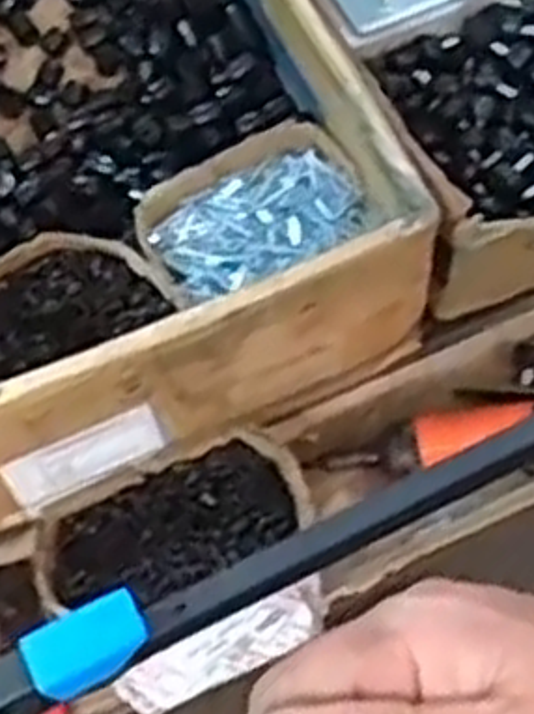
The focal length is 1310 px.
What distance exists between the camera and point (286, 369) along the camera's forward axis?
88.9cm

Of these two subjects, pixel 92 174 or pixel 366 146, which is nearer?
pixel 366 146

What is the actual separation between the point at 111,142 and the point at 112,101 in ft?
0.149

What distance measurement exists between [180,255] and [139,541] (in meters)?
0.197

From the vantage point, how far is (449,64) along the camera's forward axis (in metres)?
1.000

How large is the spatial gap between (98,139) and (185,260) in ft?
0.536

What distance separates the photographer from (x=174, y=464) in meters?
0.906

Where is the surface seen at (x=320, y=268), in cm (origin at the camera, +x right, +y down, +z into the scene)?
(3.3, -5.5, 79.9)

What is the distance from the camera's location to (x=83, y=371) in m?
0.758

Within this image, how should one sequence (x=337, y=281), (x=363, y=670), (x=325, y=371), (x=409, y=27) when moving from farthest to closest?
(x=409, y=27) → (x=325, y=371) → (x=337, y=281) → (x=363, y=670)

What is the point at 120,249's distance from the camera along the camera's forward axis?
904mm

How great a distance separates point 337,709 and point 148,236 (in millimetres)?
615

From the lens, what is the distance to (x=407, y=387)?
966 mm

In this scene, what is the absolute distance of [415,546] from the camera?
0.900 m

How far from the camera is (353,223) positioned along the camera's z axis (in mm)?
904

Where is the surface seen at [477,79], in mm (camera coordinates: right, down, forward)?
(160, -211, 981)

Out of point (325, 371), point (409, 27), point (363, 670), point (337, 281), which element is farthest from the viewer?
point (409, 27)

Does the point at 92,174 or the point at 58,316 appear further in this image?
the point at 92,174

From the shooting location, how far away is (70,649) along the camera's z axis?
61.6 cm

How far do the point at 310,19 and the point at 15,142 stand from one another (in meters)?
0.285

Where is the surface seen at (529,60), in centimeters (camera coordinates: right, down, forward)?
(20.2, -22.7, 98.7)

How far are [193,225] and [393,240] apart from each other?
0.188 meters

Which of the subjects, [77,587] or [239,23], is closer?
[77,587]
